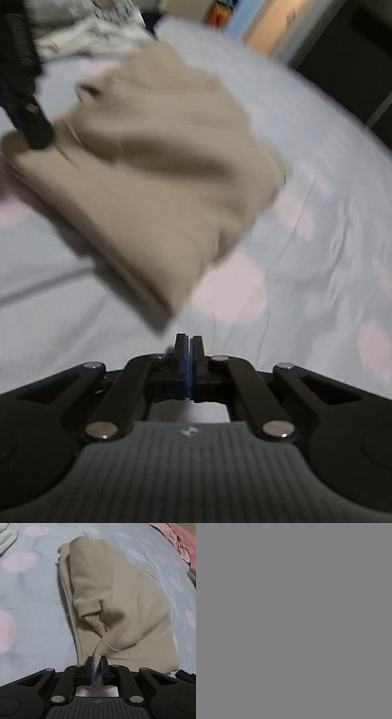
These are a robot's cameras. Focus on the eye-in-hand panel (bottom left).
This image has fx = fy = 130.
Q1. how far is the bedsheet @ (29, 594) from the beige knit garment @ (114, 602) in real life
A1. roughly 124 mm

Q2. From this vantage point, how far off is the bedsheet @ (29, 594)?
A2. roughly 176 mm

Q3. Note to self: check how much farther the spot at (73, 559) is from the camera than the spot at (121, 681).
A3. roughly 90 mm

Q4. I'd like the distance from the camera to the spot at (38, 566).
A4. roughly 207 mm

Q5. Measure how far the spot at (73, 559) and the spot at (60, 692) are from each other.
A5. roughly 161 mm

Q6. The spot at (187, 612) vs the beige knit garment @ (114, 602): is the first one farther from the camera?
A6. yes

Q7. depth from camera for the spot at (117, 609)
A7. roughly 162 mm

